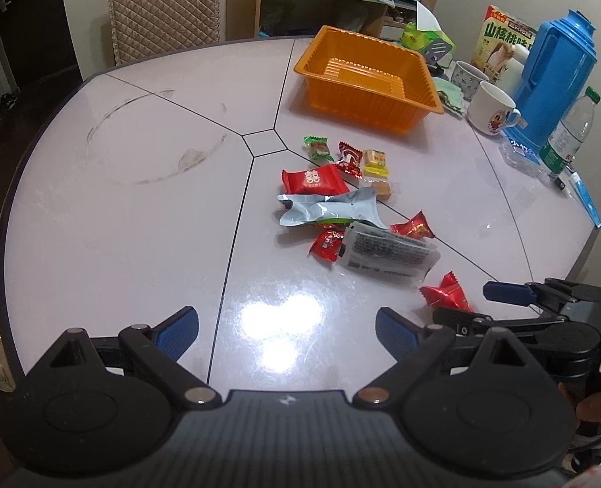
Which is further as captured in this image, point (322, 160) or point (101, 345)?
point (322, 160)

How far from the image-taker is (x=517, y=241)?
33.7 centimetres

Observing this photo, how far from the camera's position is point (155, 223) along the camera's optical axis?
27.4 cm

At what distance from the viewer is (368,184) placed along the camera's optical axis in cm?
34.1

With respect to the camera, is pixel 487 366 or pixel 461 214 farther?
pixel 461 214

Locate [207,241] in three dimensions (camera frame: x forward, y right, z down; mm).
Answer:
(273, -88, -3)

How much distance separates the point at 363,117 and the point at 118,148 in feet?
1.142

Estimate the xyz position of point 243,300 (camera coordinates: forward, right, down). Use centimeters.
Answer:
(24.8, -4.9, 4.9)

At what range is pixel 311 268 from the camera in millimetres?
274

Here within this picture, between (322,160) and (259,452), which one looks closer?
(259,452)

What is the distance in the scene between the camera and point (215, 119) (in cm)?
37.0

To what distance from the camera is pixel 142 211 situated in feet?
0.915

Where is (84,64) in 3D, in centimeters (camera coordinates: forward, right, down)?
(89.9, -98.8, -82.7)

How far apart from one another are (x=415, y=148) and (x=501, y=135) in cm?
28.9

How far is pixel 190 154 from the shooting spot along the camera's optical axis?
330 mm

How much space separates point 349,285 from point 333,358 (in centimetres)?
7.0

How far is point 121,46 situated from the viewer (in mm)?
774

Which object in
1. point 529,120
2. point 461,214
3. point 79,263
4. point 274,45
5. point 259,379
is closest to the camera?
point 259,379

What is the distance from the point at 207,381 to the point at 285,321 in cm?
8.3

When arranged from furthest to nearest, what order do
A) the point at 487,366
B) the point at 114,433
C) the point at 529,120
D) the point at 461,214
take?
1. the point at 529,120
2. the point at 461,214
3. the point at 487,366
4. the point at 114,433

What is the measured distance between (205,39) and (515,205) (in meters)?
1.169

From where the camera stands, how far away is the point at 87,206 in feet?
0.890

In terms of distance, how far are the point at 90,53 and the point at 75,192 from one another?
120.9 cm
